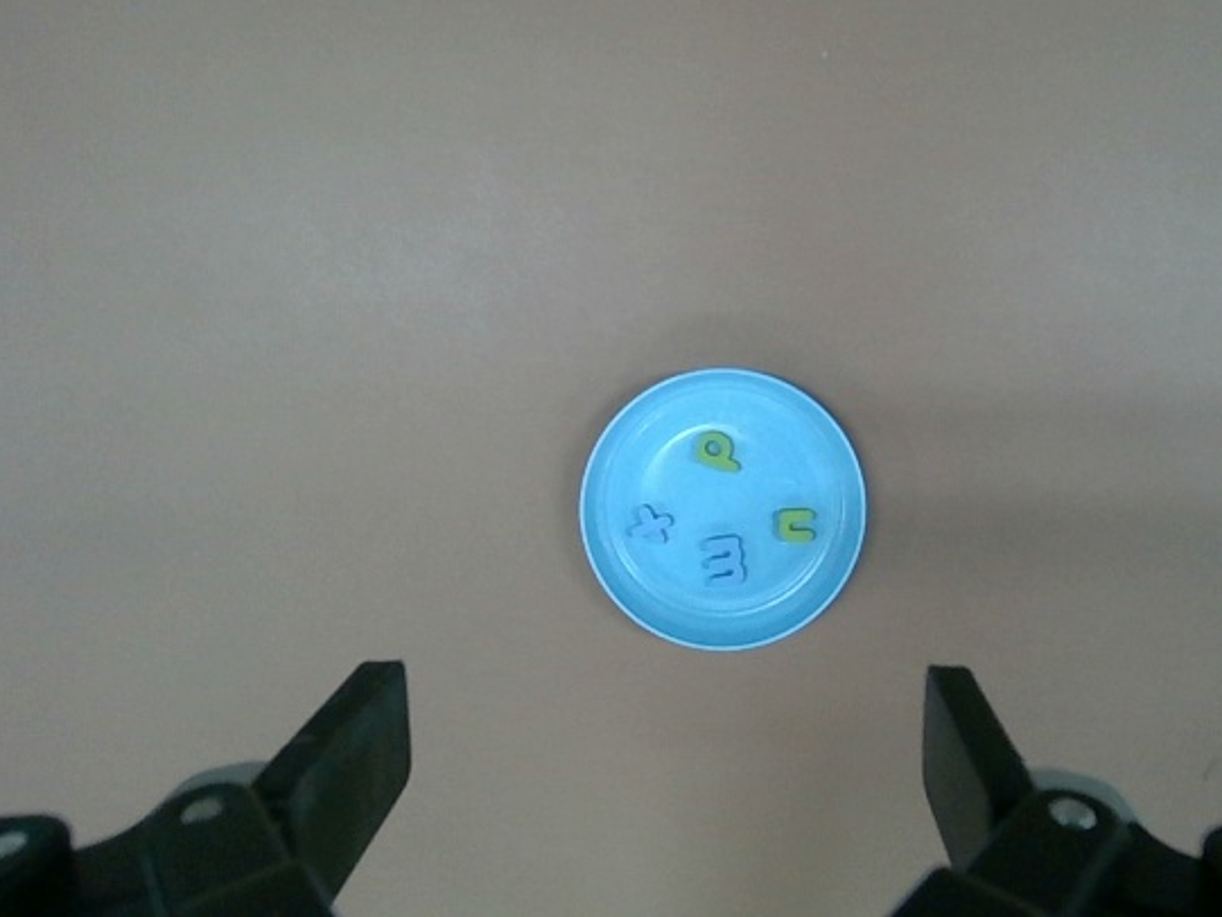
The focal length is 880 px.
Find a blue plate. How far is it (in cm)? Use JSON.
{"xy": [721, 509], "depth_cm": 63.3}
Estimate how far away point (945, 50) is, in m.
0.619
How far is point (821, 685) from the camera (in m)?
0.646
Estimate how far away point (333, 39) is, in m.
0.613
